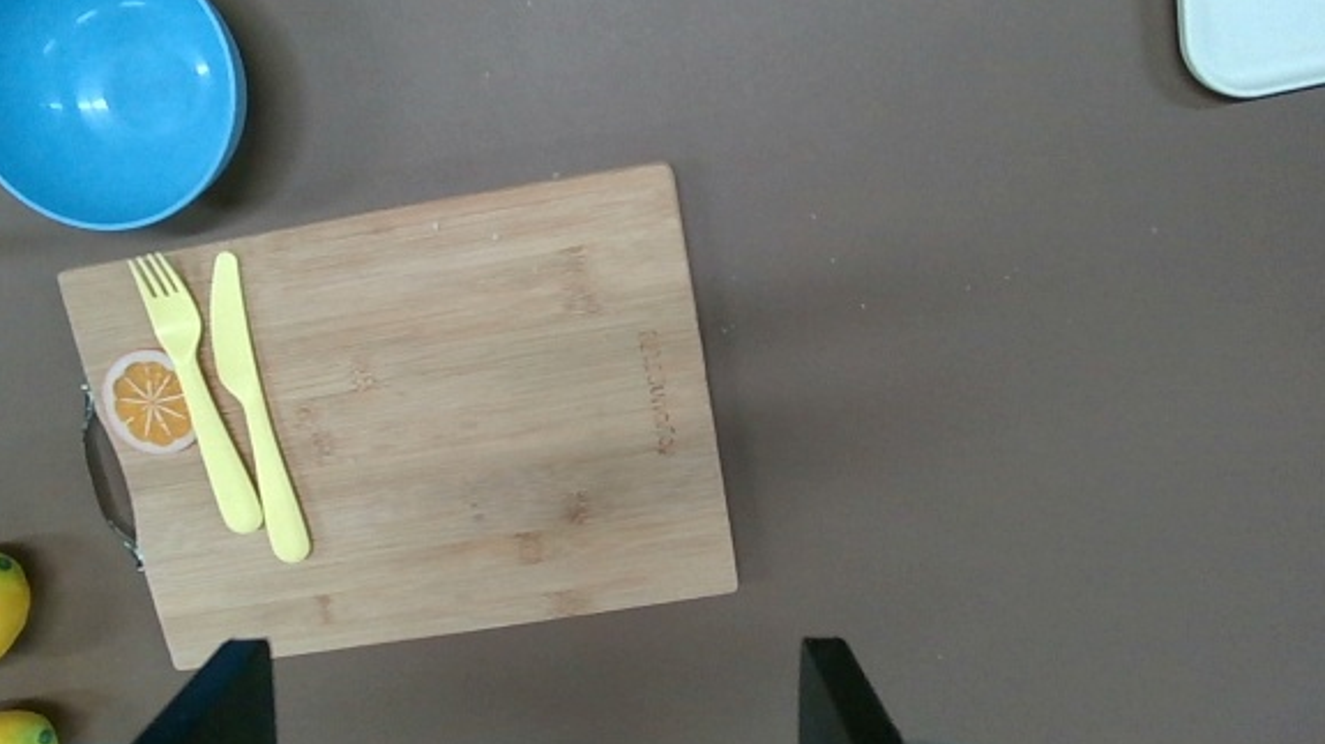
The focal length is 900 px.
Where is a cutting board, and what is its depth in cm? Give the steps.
Location: (482, 367)
Endpoints: (123, 468), (703, 377)
Size in pixels = sqrt((703 - 123)^2 + (468 - 377)^2) = 587 px
Physical size ≈ 32.1 cm
Depth = focal length * physical size / size in pixels = 900 * 32.1 / 587 = 49.2 cm
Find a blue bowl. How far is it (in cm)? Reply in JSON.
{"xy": [93, 67], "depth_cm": 44.3}
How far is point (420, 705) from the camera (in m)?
0.526
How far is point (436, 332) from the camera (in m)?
0.466
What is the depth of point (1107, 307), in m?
0.467
